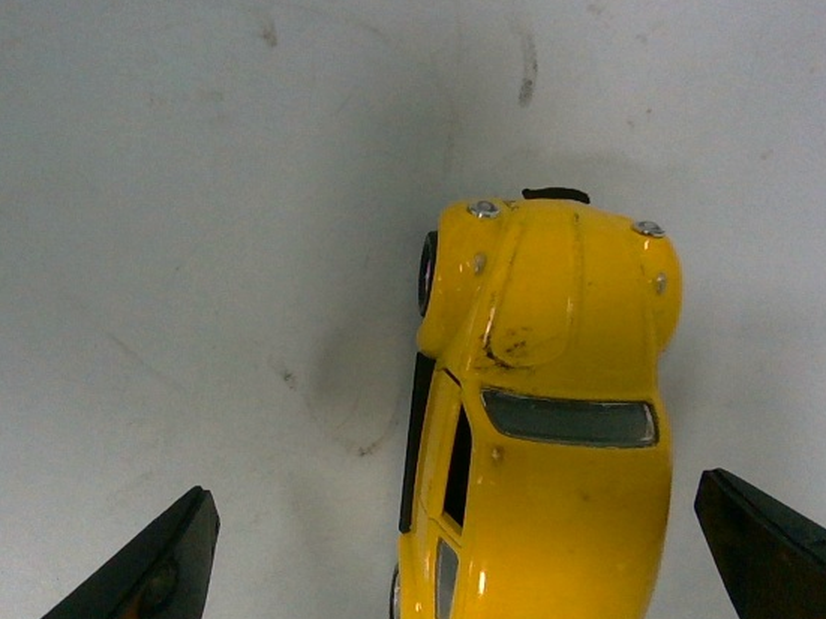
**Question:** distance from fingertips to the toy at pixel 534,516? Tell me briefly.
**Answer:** About 20 mm.

